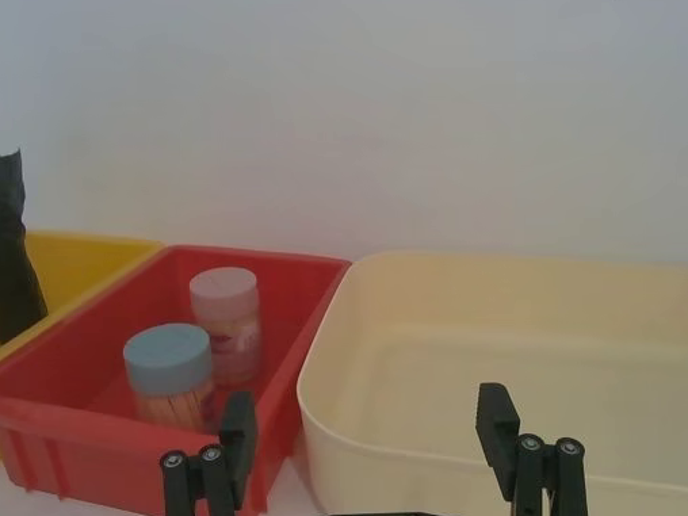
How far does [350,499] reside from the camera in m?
0.253

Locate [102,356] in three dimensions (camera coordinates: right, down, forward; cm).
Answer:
(-18.1, 7.4, 39.4)

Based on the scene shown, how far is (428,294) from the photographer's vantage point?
0.461 meters

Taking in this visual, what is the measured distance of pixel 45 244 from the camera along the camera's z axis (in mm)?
516

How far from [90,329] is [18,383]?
68mm

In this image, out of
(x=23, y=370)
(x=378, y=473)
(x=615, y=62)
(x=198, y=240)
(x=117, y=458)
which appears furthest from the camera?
(x=198, y=240)

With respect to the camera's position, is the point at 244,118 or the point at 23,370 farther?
the point at 244,118

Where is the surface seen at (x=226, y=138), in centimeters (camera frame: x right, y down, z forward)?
(-11.2, -11.4, 51.5)

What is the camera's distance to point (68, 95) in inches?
21.01

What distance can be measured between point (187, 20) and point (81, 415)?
0.359 m

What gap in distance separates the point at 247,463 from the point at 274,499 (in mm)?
181

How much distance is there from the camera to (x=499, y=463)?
0.147 metres

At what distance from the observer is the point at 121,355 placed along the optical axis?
415 mm

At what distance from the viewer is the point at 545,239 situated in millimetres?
478

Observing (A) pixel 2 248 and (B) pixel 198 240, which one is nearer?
(A) pixel 2 248

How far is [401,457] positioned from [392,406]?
0.163 meters

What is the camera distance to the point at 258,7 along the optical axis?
45.9cm

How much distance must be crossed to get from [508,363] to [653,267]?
141mm

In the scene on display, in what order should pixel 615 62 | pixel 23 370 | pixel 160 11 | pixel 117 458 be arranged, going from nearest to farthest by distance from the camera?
pixel 117 458
pixel 23 370
pixel 615 62
pixel 160 11

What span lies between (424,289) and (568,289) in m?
0.120

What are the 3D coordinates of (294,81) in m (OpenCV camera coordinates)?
(-0.044, -0.155, 0.477)

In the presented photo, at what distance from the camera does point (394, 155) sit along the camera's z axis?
1.579 feet
